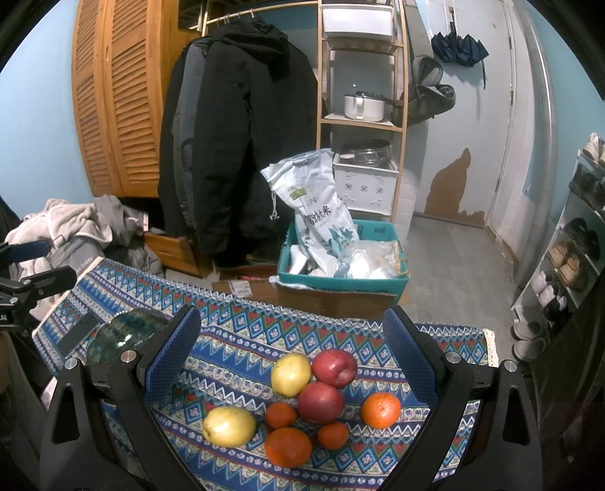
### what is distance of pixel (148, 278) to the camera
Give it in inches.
21.2 inches.

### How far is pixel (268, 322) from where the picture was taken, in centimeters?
44.1 centimeters.

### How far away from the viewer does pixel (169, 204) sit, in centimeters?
72.8 centimeters.

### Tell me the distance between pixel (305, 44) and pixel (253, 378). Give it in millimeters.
1183 millimeters.

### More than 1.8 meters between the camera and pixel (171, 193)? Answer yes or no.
No.

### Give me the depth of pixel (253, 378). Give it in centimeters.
35.7 centimeters.

